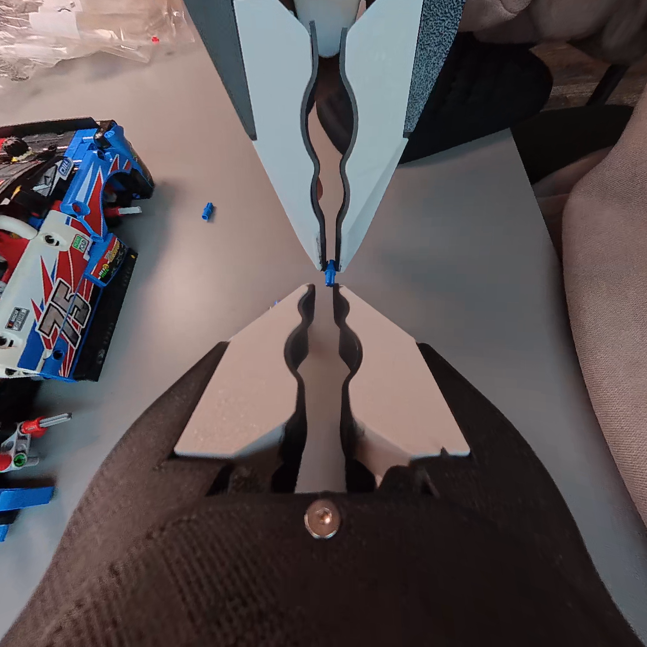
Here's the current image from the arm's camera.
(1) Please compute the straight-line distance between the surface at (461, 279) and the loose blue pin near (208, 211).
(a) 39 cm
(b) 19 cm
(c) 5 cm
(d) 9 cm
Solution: b
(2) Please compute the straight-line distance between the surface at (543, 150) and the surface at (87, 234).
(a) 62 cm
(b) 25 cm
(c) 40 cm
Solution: c
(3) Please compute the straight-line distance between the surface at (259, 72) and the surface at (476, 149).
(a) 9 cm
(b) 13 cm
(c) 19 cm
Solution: c
